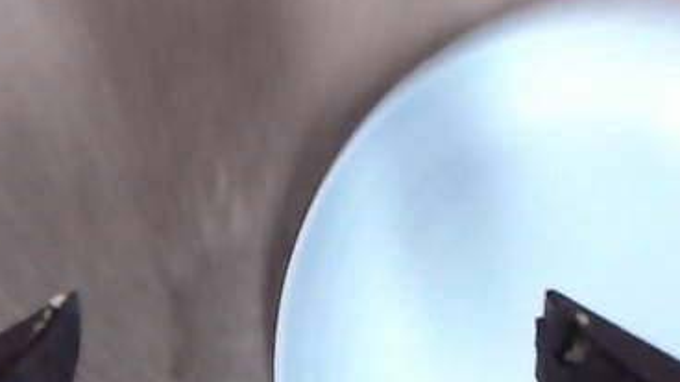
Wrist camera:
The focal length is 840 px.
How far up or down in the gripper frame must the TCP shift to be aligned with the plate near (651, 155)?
Down 23 mm.
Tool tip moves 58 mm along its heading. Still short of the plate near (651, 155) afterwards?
Yes.
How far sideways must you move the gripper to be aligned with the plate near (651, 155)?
Right 108 mm.
